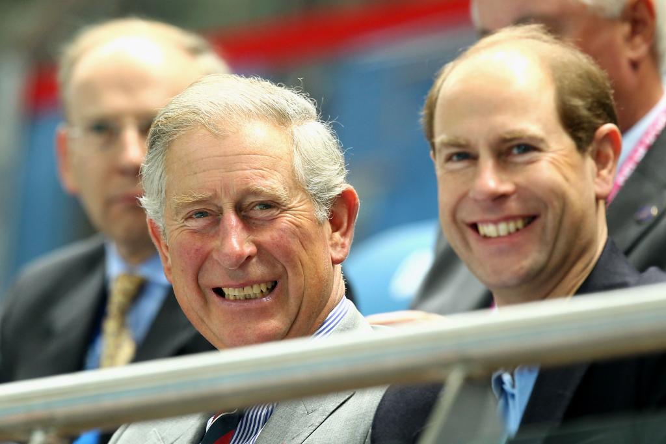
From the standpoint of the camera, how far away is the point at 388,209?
14.5 meters

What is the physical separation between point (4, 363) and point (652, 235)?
9.26 ft

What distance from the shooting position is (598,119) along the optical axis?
5.02 metres

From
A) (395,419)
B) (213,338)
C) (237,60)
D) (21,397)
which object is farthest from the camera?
(237,60)

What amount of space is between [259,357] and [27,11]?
1780cm

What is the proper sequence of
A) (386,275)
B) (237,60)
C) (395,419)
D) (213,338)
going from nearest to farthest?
(395,419) → (213,338) → (386,275) → (237,60)

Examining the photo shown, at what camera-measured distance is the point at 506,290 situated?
5.11 metres

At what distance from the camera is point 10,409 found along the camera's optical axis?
3.03m

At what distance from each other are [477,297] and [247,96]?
6.02ft

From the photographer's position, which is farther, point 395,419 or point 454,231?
point 454,231

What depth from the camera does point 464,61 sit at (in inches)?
204

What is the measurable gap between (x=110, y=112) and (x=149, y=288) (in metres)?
0.62

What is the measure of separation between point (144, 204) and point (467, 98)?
2.51ft

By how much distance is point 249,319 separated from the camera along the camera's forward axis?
454cm

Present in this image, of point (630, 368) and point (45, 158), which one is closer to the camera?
point (630, 368)

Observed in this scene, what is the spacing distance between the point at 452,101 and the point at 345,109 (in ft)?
34.0

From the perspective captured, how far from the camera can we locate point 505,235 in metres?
5.10

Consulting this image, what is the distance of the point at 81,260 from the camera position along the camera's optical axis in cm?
786

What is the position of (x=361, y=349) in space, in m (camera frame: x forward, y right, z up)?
(2.78, 0.04, -0.16)

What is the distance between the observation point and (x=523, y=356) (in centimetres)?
270

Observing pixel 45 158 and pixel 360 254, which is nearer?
pixel 360 254

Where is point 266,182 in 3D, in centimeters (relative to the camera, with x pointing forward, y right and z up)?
(445, -13, 8)

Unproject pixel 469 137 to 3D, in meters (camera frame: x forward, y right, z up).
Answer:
(5.02, 0.31, 0.19)
